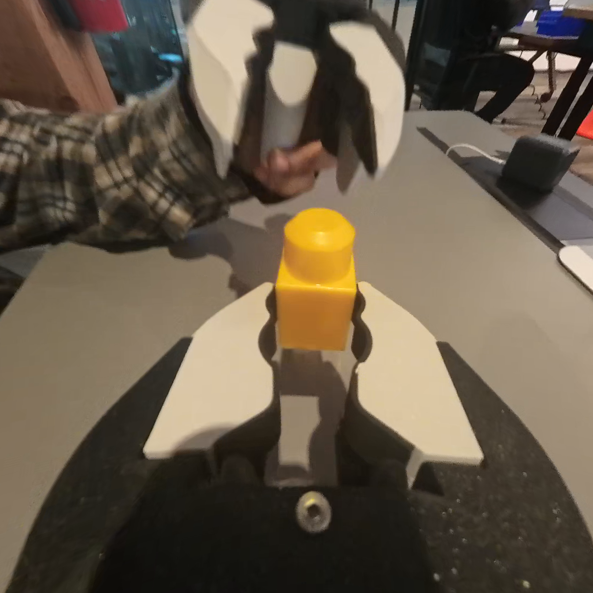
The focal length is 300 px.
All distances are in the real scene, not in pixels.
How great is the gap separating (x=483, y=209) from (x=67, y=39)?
846 millimetres

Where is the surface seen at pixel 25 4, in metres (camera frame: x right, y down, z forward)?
(-0.460, -0.499, 0.562)

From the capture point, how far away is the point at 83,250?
35.7cm

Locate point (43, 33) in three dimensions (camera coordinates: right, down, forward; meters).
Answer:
(-0.456, -0.477, 0.592)

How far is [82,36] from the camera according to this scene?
0.682m

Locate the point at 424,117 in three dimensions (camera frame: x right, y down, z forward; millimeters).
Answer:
(303, -417, 687)

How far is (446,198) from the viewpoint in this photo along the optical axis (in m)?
0.422

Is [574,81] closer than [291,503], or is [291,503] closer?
[291,503]

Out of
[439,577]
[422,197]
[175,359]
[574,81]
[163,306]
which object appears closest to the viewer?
[439,577]

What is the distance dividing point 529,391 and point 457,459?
217mm

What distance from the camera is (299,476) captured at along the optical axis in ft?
0.597

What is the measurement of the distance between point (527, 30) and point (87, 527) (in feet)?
9.575

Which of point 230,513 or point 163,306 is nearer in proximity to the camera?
point 230,513

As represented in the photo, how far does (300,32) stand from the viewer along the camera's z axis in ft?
0.507

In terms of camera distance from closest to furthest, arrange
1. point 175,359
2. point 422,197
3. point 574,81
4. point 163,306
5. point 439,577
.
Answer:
point 439,577, point 175,359, point 163,306, point 422,197, point 574,81

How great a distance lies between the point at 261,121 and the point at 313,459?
212mm

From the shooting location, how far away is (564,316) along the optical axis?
26.2 cm

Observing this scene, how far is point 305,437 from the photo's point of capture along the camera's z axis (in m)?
0.198

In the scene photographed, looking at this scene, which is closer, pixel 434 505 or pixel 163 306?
pixel 434 505

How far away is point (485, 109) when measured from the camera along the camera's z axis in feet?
6.904

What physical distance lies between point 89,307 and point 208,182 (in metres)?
0.162

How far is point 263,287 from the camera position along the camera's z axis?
122 millimetres

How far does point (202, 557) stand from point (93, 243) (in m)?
0.403
